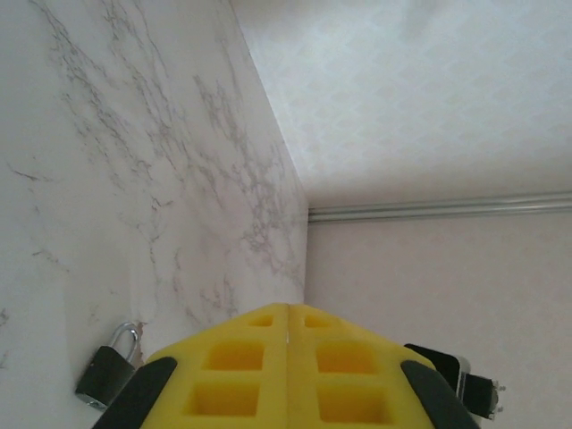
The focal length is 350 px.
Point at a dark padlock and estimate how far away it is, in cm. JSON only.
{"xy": [108, 373], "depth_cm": 20.6}
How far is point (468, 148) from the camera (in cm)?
66.4
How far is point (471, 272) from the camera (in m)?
0.774
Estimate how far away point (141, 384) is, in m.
0.057
